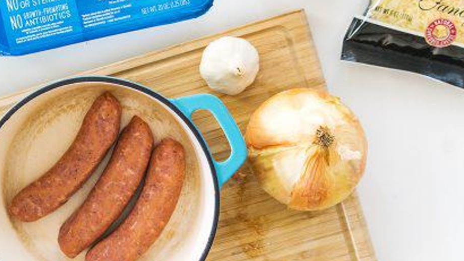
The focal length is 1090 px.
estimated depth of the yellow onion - 904 mm
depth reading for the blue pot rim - 893 mm
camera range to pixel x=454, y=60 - 999 mm
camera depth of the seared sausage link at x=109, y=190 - 960 mm
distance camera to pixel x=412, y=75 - 1022 mm
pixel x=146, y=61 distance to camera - 986 mm
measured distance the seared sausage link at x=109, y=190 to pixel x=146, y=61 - 122 mm
